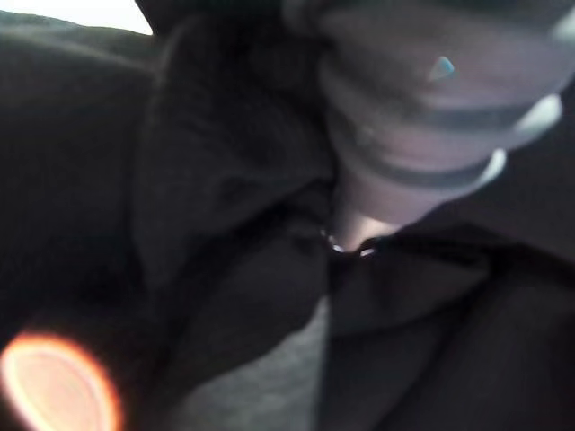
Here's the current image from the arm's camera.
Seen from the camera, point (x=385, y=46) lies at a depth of 7.0 cm.
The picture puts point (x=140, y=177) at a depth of 6.6 cm.
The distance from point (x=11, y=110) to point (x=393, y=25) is 10.3 cm.
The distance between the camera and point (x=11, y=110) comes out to 7.7 cm.
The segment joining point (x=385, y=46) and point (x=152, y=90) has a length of 5.7 cm.
